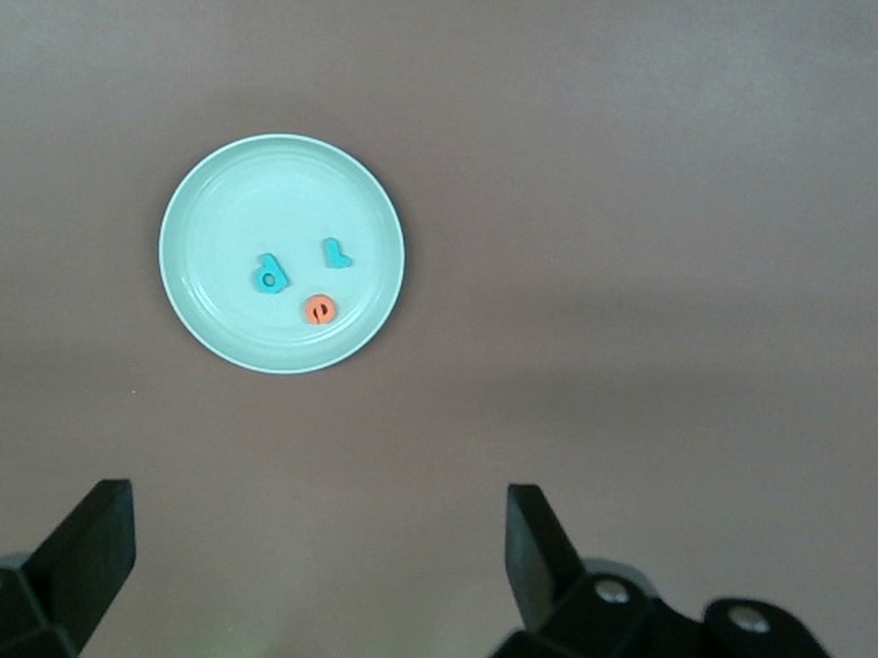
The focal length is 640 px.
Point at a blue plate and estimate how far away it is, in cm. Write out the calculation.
Pixel: (282, 239)
Opposite edges: (159, 253), (403, 253)
Apparent span = 403 − 159 = 244 px
True span ≈ 19.8 cm
Distance from the camera = focal length × true span ÷ apparent span = 640 × 19.8 ÷ 244 = 51.9 cm
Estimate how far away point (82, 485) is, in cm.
58.3
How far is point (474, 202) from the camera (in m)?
0.532
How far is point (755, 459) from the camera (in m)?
0.585
